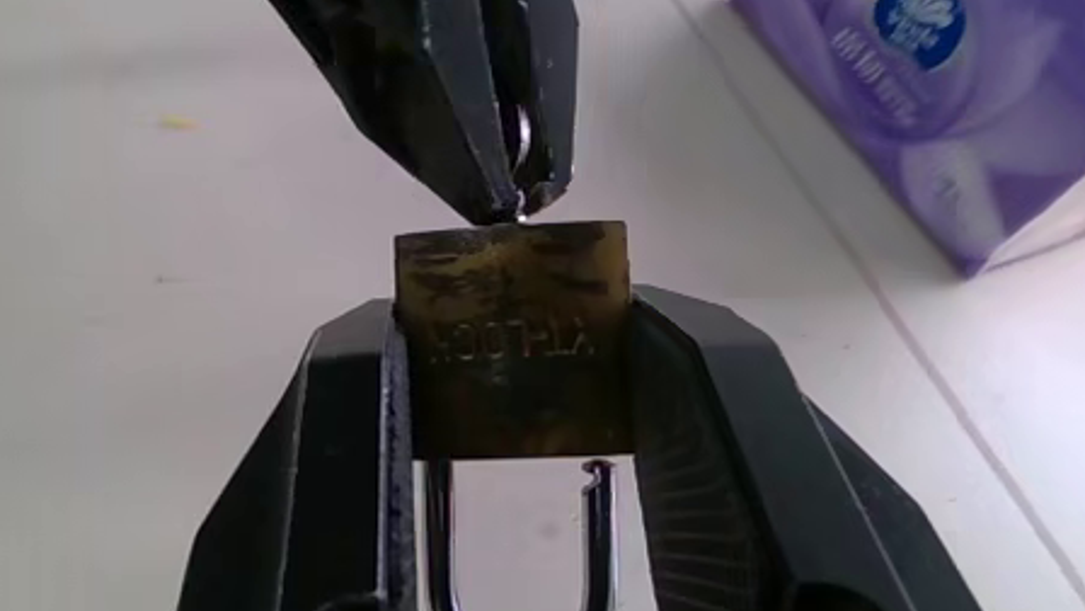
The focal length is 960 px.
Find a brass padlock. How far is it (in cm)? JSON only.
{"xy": [514, 311], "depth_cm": 9.5}
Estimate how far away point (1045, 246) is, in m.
0.285
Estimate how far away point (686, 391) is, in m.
0.076
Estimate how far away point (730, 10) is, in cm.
33.6
